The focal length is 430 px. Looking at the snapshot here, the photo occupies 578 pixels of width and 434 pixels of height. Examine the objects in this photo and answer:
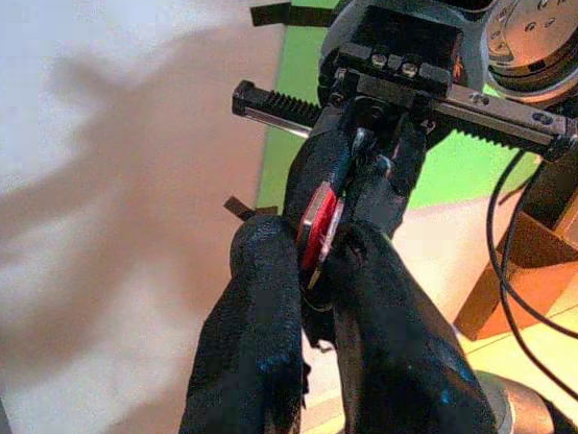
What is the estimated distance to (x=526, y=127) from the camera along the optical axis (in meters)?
0.13

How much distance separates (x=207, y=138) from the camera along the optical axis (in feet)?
1.45

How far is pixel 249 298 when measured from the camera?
2.72 inches

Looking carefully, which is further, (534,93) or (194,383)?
(534,93)

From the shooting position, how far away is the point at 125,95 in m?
0.37

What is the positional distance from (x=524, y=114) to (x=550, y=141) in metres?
0.01

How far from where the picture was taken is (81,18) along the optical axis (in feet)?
1.05

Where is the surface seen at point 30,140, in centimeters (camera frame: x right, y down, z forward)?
(-22.5, -6.7, 35.6)

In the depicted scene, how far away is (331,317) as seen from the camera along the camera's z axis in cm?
10.3

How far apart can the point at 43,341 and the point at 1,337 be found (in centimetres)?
4.6

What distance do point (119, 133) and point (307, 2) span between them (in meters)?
0.22

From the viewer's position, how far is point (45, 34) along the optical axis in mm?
316

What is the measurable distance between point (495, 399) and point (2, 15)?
1.506ft

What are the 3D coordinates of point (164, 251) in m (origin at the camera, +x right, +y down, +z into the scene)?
(-0.150, 0.042, 0.504)

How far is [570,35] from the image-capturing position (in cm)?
23.6

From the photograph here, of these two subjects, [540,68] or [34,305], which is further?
[34,305]

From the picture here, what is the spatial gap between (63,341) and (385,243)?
53.6 centimetres

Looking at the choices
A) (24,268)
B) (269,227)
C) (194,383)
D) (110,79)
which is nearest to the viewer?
(194,383)

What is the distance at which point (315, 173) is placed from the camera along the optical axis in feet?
0.39

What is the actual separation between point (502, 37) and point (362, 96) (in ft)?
0.48

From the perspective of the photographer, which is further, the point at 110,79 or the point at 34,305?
the point at 34,305

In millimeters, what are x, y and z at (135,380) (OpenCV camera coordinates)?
(-228, 242, 620)

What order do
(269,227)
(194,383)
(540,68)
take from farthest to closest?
(540,68) > (269,227) > (194,383)
